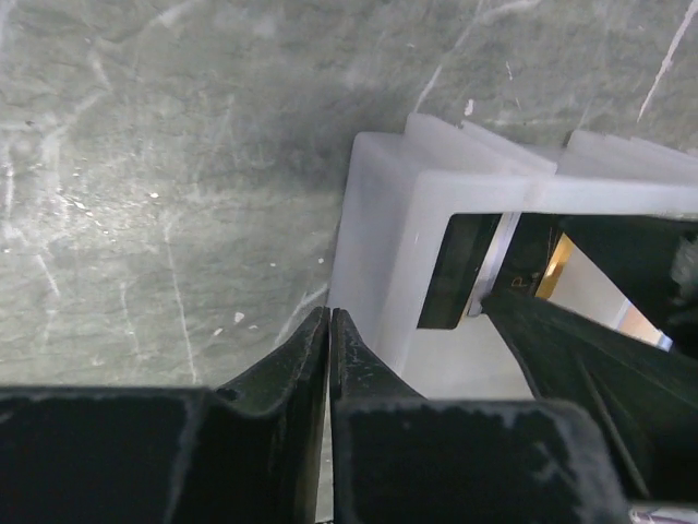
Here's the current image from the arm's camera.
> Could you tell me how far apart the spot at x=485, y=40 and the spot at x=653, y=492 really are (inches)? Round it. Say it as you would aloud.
seven inches
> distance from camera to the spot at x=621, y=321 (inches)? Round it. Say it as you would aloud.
ten inches
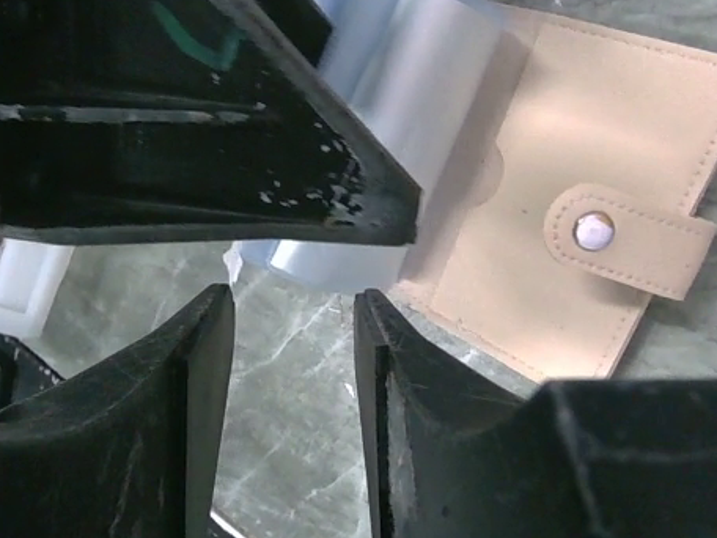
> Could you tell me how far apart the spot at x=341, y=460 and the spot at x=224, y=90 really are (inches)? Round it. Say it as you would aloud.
seven inches
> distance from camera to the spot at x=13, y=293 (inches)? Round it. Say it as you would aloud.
eleven inches
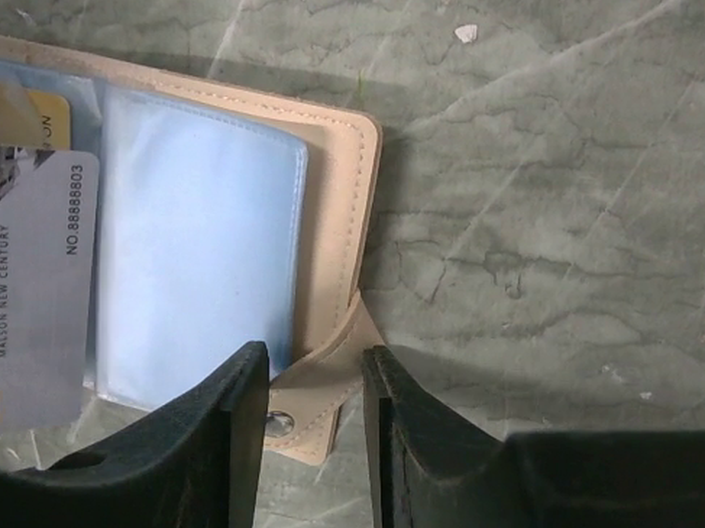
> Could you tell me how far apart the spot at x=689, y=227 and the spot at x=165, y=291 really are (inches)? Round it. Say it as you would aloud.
five inches
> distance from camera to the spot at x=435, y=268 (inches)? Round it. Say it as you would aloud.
six inches
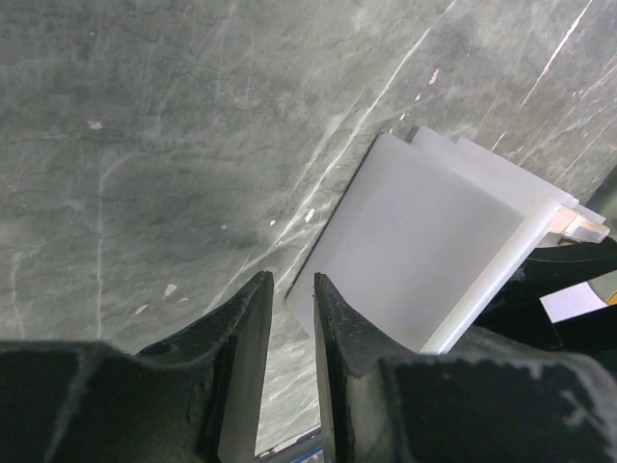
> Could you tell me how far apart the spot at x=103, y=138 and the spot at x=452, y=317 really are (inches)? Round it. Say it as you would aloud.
five inches
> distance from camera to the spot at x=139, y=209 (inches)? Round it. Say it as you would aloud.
five inches
